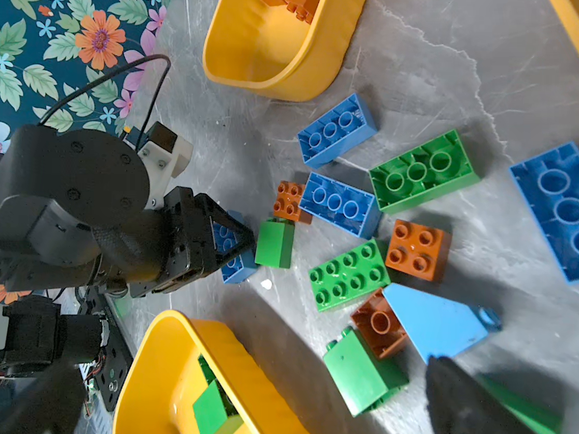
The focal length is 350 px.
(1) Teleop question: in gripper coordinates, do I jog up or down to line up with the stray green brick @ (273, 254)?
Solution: down
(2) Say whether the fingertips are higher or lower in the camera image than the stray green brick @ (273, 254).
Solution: lower
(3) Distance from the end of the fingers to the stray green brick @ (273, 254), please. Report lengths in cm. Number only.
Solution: 22.8
